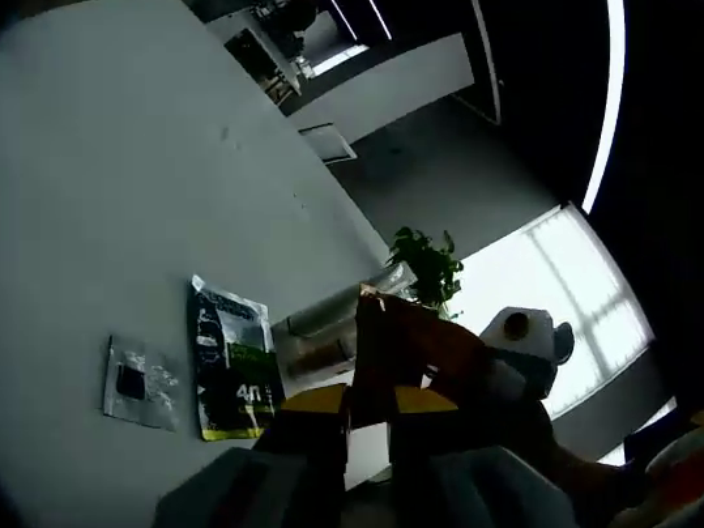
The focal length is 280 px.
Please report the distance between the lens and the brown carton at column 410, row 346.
Roughly 12.9 centimeters.

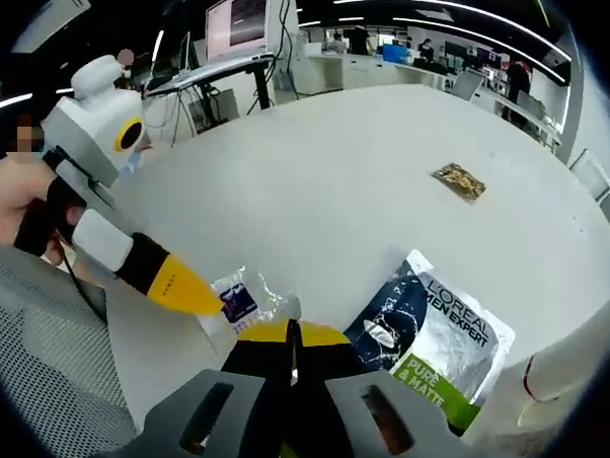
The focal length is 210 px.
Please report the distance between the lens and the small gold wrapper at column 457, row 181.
Roughly 21.0 centimeters.

